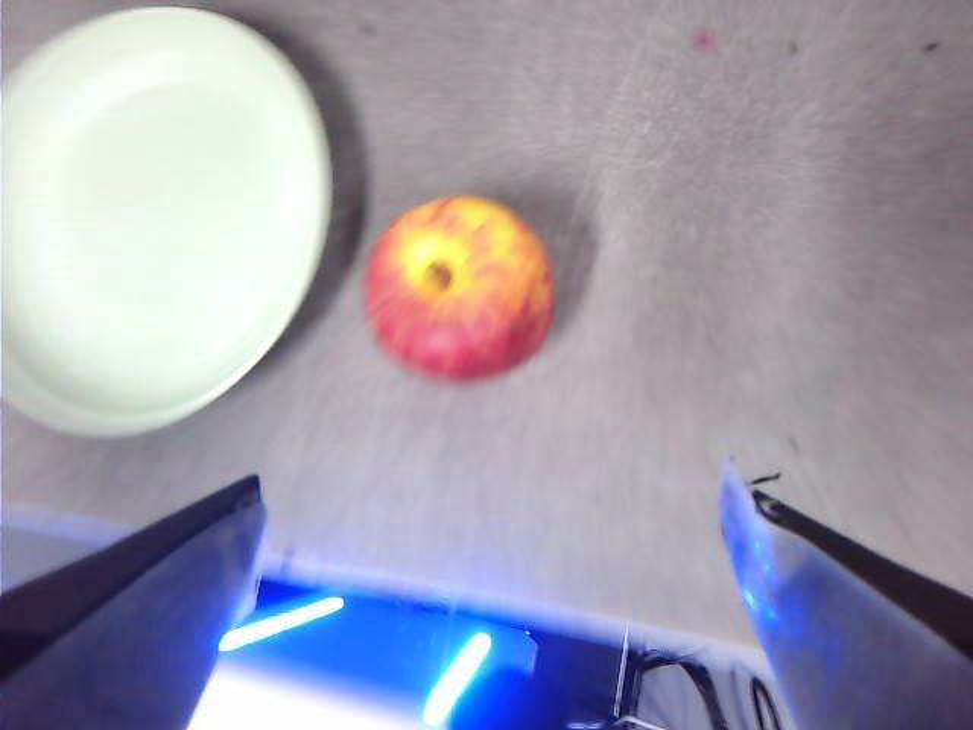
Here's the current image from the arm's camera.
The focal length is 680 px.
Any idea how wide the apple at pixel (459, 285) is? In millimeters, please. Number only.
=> 72
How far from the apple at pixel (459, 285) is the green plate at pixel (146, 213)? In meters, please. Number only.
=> 0.200
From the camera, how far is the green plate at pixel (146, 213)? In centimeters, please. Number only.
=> 35.2
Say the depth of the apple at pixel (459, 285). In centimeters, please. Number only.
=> 25.1
